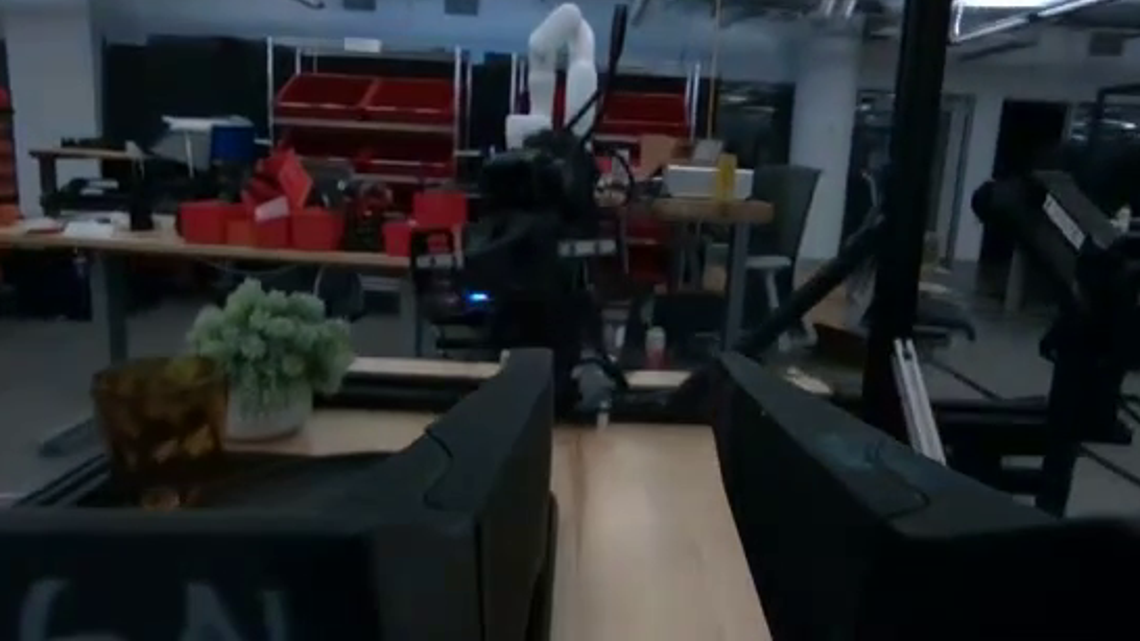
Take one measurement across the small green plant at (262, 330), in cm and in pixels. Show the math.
Physical size ≈ 12.3 cm
Endpoints: (232, 294), (313, 392)
Size in pixels = √((313 − 232)² + (392 − 294)²) = 127 px
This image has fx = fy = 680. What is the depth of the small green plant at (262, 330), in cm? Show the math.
Depth = focal length × physical size / size in pixels = 680 × 12.3 / 127 = 65.9 cm
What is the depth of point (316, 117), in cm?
472.2
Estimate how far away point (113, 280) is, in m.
2.845
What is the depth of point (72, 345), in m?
3.750
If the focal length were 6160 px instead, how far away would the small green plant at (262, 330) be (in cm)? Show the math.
Depth = focal length × physical size / size in pixels = 6160 × 12.3 / 127 = 596.6 cm
